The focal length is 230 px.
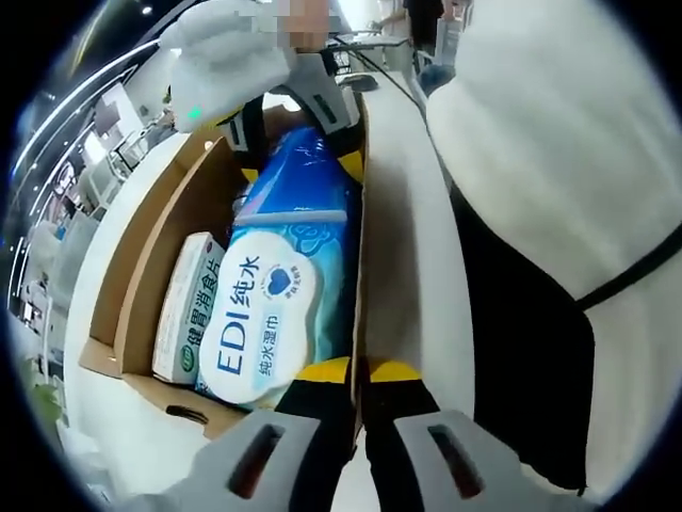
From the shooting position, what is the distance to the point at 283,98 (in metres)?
0.472

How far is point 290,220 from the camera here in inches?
6.30

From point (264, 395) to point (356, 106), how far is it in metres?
0.209

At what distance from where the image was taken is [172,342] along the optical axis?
10.9cm

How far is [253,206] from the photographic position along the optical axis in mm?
169

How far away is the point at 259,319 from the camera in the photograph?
4.61 inches

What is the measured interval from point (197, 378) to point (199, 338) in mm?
31

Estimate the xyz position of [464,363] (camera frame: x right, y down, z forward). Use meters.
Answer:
(0.084, 0.078, 0.143)

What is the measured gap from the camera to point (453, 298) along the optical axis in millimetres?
170

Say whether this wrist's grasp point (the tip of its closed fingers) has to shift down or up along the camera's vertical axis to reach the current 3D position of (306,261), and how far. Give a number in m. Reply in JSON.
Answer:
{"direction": "up", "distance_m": 0.049}

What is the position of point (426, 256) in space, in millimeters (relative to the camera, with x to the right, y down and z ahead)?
(65, -3, 191)

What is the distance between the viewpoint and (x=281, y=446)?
1.70 inches

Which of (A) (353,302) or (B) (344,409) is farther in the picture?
(A) (353,302)

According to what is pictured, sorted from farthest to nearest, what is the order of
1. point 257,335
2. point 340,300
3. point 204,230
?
point 204,230, point 340,300, point 257,335

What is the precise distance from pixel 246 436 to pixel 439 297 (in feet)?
0.538

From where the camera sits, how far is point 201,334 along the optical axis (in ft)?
0.441

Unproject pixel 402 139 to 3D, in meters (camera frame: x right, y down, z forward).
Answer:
(0.070, -0.172, 0.284)

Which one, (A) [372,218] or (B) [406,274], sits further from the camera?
(A) [372,218]

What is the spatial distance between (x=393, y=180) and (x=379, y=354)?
0.601 feet

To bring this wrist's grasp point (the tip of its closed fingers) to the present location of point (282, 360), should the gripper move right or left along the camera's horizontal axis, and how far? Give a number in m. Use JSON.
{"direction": "left", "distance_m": 0.034}

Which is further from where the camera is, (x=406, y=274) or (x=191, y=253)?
(x=406, y=274)

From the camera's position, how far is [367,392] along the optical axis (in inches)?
3.01

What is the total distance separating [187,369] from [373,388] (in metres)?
0.132

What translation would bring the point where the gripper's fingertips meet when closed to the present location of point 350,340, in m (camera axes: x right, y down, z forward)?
(0.001, -0.001, 0.010)

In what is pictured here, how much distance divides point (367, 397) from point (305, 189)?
148mm

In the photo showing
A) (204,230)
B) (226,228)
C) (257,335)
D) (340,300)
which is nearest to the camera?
(257,335)

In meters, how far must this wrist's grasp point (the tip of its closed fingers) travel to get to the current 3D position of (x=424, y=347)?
0.066
